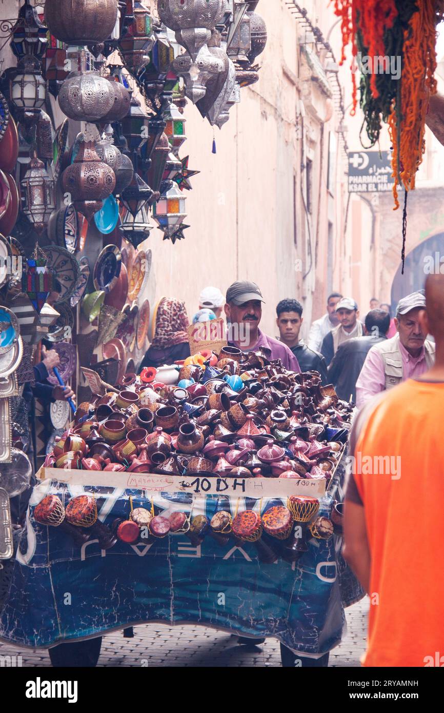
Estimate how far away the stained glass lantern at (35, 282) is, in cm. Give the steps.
Edges: (40, 248), (35, 310)
True span: about 35.0 cm
Span in pixels = sqrt((40 - 35)^2 + (310 - 248)^2) = 62 px
Focal length: about 980 px
Distance = focal length * true span / span in pixels = 980 * 35.0 / 62 = 553.2 cm
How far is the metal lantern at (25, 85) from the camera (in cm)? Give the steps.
Edges: (27, 55), (27, 116)
True span: about 34.4 cm
Span in pixels = 116 - 55 = 61 px
Distance = focal length * true span / span in pixels = 980 * 34.4 / 61 = 552.7 cm
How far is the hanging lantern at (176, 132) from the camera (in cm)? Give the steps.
Edges: (174, 103), (176, 155)
True span: about 37.7 cm
Span in pixels = sqrt((176 - 174)^2 + (155 - 103)^2) = 52 px
Distance = focal length * true span / span in pixels = 980 * 37.7 / 52 = 710.5 cm
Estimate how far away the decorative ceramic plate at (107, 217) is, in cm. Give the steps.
Edges: (117, 201), (97, 229)
True span: about 25.5 cm
Span in pixels = sqrt((117 - 97)^2 + (229 - 201)^2) = 34 px
Distance = focal length * true span / span in pixels = 980 * 25.5 / 34 = 735.0 cm
